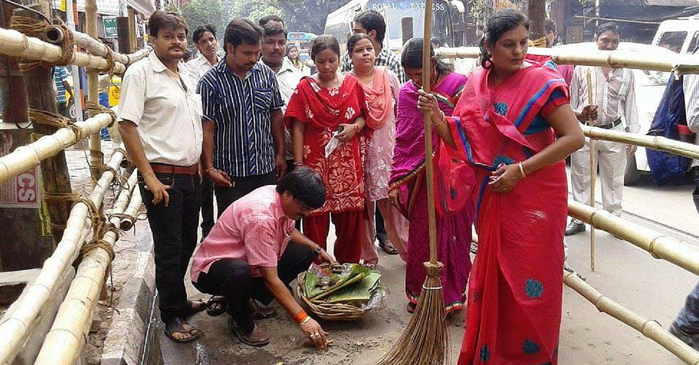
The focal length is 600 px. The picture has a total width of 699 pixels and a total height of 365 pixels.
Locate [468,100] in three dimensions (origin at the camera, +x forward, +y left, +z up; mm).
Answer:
(2615, -521, 361)

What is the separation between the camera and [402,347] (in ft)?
9.04

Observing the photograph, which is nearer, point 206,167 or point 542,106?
point 542,106

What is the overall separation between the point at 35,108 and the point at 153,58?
61 cm

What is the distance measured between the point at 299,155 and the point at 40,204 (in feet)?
4.90

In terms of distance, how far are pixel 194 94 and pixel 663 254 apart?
93.9 inches

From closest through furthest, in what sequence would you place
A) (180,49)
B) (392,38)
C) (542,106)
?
(542,106)
(180,49)
(392,38)

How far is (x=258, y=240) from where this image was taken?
114 inches

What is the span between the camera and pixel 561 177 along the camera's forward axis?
8.20ft

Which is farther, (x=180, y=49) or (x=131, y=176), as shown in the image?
(x=131, y=176)

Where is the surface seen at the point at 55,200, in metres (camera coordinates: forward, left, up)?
(2.67, 1.32, -0.08)

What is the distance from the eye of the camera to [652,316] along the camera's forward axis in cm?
348

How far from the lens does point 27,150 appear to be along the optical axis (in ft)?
6.28

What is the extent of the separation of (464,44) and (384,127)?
49.2 ft

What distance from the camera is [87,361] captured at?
2799mm

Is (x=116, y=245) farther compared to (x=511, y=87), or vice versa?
(x=116, y=245)

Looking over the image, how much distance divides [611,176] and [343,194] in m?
2.42

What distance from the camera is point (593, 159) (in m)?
3.75

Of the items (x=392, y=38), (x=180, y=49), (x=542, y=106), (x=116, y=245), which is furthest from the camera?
(x=392, y=38)

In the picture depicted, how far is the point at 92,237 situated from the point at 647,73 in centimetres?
710

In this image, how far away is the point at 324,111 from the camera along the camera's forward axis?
369 centimetres

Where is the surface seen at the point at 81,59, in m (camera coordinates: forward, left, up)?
(3.02, 1.36, 0.62)

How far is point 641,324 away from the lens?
8.61 ft
